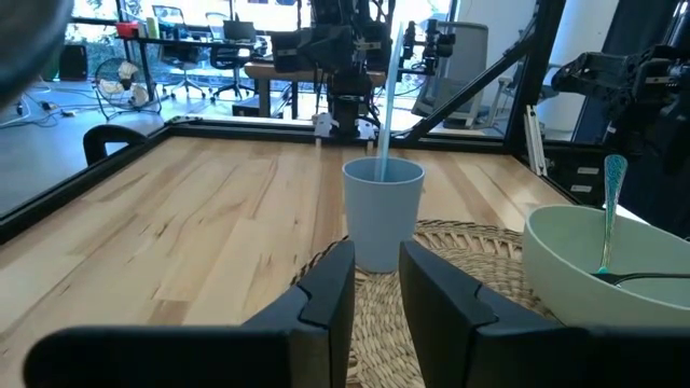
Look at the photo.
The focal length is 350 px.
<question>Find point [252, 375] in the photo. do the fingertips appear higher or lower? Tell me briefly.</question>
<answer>In the photo, the fingertips appear higher than point [252, 375].</answer>
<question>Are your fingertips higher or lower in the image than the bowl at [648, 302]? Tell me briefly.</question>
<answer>The fingertips are higher in the image.</answer>
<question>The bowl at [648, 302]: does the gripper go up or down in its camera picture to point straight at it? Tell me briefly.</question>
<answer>Nudge it down.</answer>
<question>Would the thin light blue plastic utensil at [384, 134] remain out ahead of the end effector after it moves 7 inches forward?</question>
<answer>yep</answer>
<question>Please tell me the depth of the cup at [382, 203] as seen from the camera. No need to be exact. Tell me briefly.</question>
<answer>Depth: 13 inches.</answer>
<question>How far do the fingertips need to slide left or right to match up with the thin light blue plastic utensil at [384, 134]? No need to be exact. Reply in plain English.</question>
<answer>1 inch to the right to line up with the thin light blue plastic utensil at [384, 134].</answer>
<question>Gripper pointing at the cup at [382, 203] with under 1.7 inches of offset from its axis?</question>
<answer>nope</answer>
